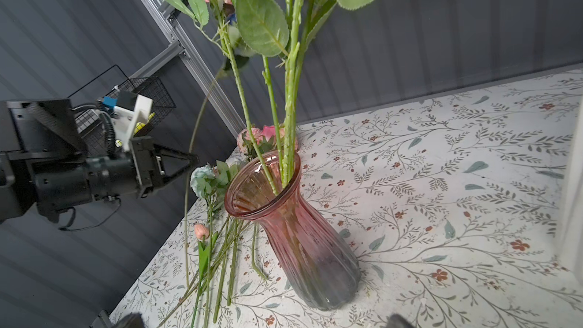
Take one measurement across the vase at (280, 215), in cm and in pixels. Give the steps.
Physical size ≈ 21.9 cm
Edge pixels: (250, 162), (334, 308)
Apparent size = √((334 - 250)² + (308 - 162)²) = 168 px
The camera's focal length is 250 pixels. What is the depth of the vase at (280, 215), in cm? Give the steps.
Depth = focal length · physical size / apparent size = 250 · 21.9 / 168 = 32.6 cm
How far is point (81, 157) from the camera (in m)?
0.320
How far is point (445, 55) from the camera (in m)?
0.509
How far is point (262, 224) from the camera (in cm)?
27.1
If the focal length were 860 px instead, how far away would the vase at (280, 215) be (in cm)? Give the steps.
Depth = focal length · physical size / apparent size = 860 · 21.9 / 168 = 112.1 cm
